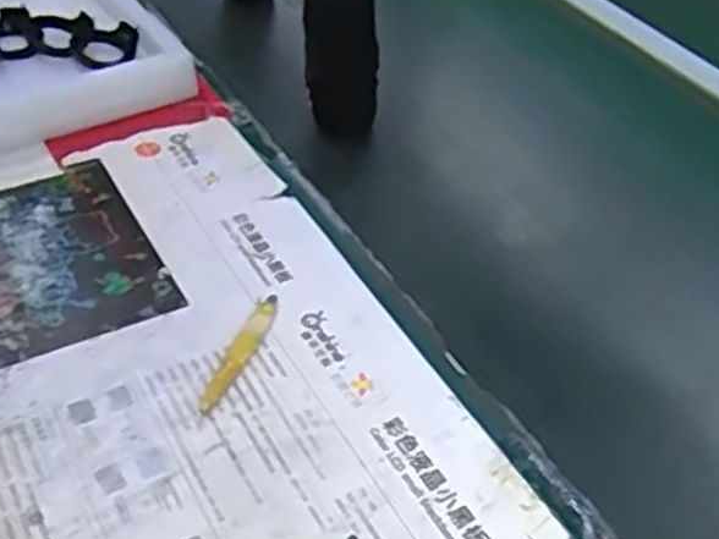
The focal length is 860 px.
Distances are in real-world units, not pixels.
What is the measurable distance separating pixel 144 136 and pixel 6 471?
373 mm

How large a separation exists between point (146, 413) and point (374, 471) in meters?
0.158

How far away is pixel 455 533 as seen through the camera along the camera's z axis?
0.521 metres

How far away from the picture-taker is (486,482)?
0.547 metres

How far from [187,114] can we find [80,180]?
14.0cm

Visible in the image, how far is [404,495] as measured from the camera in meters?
0.539

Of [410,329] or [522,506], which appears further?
[410,329]

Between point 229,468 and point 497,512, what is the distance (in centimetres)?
17.2

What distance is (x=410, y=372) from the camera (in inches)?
24.09

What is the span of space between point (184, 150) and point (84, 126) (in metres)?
0.100

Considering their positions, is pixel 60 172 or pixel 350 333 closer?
pixel 350 333

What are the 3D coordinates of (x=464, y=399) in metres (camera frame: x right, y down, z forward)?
(0.073, 0.091, 0.597)

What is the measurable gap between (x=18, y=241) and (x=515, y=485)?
435 millimetres

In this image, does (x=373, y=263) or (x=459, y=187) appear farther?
(x=459, y=187)

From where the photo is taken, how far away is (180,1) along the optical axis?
1109 millimetres

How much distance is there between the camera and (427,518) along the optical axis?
528mm

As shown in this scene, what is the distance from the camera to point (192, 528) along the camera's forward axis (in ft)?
1.699

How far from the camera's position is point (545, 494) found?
54.0 cm

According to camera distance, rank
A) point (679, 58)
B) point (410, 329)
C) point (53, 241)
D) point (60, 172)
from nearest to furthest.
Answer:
1. point (410, 329)
2. point (53, 241)
3. point (60, 172)
4. point (679, 58)

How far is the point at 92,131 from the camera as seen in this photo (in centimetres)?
82.5

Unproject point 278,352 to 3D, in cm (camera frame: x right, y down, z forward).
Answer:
(-5.8, 6.0, 62.3)

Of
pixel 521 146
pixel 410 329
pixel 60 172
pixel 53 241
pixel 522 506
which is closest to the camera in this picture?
pixel 522 506

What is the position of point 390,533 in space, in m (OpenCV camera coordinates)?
(0.019, 0.160, 0.520)
